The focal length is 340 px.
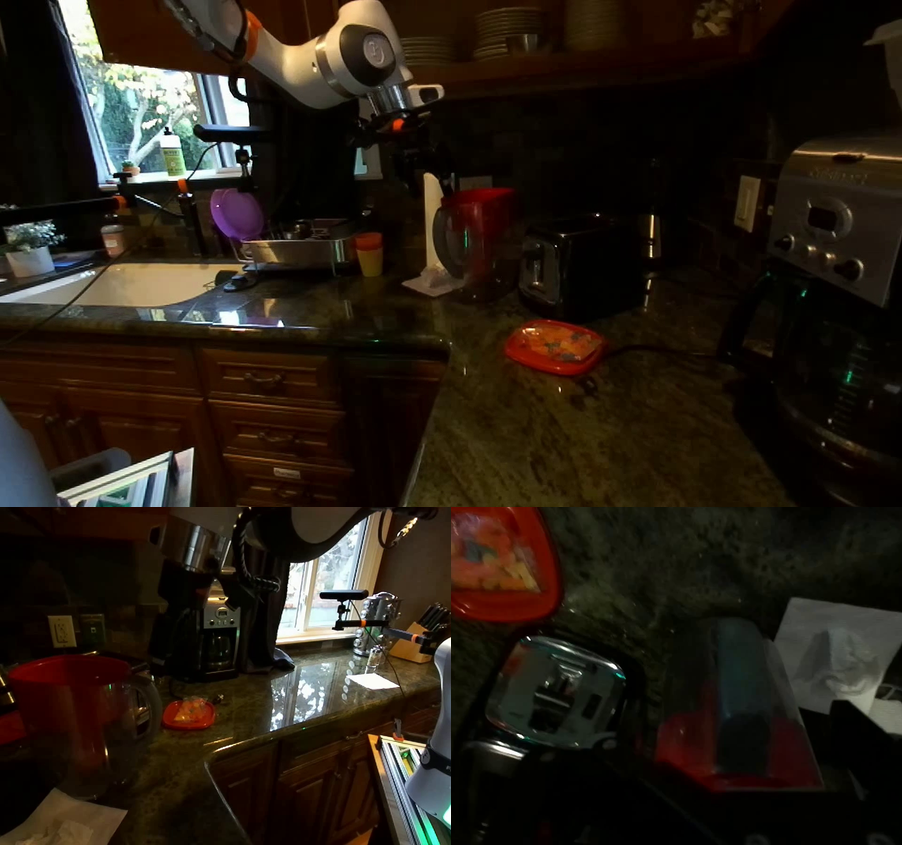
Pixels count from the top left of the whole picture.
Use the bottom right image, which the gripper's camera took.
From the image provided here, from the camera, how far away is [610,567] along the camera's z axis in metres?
0.388

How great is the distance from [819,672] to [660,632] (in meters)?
0.207

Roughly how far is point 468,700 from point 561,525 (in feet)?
1.103

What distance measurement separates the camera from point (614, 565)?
38.7 centimetres

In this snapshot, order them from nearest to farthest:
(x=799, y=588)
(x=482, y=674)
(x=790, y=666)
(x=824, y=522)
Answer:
(x=824, y=522)
(x=799, y=588)
(x=790, y=666)
(x=482, y=674)

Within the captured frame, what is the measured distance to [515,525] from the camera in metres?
0.355

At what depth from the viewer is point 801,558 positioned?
1.212 feet

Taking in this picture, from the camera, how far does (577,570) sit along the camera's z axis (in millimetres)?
393

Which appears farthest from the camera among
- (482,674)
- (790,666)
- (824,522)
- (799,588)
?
(482,674)

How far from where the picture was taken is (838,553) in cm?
36.5

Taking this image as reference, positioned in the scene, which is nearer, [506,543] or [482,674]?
[506,543]

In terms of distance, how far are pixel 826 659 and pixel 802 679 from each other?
1.48 inches

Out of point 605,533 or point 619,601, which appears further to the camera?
point 619,601

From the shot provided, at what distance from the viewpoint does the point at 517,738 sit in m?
0.318

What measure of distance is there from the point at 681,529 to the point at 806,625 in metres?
0.185

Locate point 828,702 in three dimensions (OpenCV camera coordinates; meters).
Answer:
(0.199, 0.034, 0.458)

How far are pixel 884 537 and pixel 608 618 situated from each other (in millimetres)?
310

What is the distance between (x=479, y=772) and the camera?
33.8cm

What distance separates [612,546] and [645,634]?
115 mm

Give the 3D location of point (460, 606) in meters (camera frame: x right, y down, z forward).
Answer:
(-0.261, -0.084, 0.411)

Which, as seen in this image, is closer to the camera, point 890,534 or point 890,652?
point 890,534

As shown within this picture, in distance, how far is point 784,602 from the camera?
1.316 ft

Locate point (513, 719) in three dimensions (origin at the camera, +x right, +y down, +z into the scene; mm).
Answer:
(-157, 42, 327)
